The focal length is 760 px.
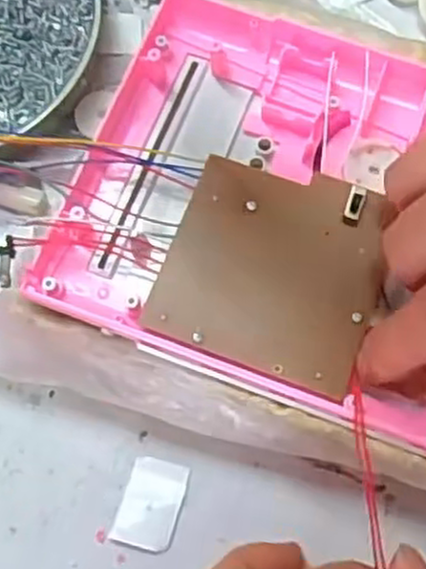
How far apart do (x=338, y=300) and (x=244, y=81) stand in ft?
0.311

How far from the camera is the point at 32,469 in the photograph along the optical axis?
0.932 ft

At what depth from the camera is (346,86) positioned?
11.23 inches

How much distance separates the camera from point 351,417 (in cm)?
24.2

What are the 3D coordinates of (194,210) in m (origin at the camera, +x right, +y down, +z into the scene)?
(-0.006, -0.026, 0.267)

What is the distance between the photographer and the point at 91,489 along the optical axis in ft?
0.926

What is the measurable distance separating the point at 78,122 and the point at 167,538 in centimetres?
17.0

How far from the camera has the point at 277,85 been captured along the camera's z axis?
0.943 feet

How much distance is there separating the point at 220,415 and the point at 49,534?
7.8 cm

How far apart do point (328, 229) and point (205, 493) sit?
105mm

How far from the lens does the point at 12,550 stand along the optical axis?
0.907 ft

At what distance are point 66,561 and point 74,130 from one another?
0.168 meters

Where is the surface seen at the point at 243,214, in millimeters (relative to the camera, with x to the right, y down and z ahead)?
(11, -25, 266)

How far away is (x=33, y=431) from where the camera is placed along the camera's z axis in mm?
288

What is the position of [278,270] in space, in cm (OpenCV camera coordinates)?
(2.3, -0.5, 26.3)

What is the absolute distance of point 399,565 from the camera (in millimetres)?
231

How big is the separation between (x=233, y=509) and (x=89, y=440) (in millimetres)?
59

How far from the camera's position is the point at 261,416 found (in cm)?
25.0
